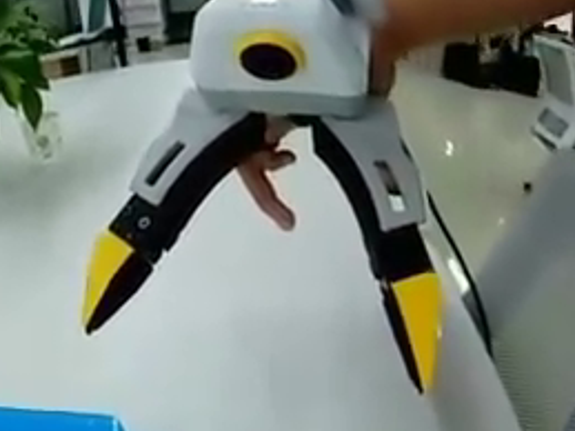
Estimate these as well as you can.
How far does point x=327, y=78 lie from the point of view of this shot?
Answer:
7.5 inches.
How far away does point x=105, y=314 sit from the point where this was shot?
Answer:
8.4 inches.
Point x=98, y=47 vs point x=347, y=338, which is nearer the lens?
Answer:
Point x=347, y=338.
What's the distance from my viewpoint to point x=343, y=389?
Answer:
11.9 inches.
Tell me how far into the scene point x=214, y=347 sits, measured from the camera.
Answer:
13.4 inches.
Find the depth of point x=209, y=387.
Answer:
12.0 inches.
